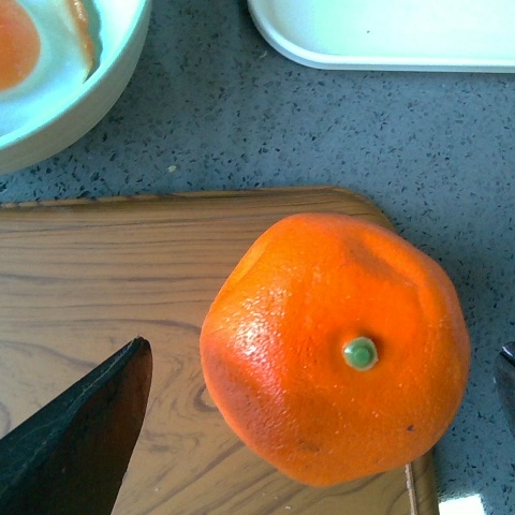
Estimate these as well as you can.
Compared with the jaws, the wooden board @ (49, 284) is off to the left.
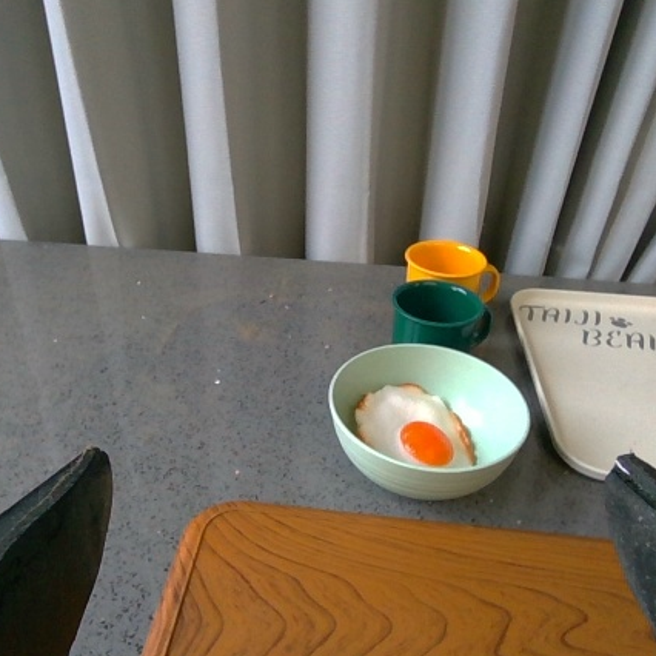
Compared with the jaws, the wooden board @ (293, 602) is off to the left.
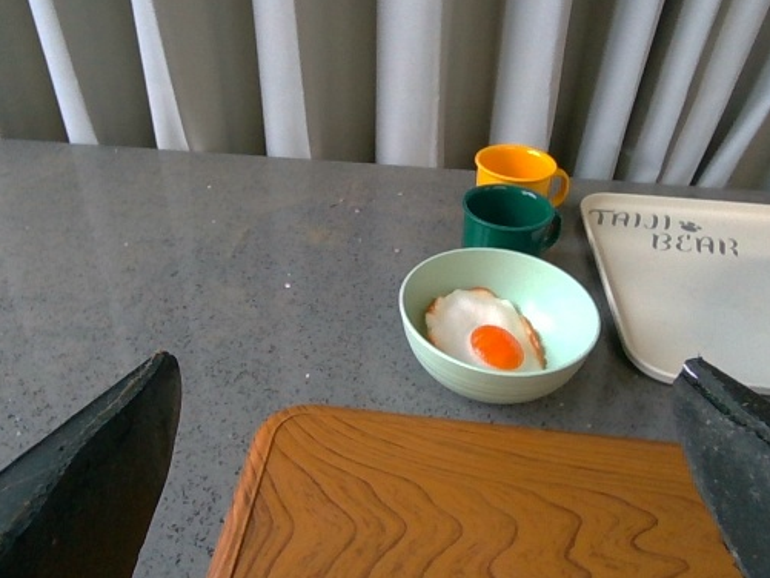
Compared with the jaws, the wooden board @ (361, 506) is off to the left.
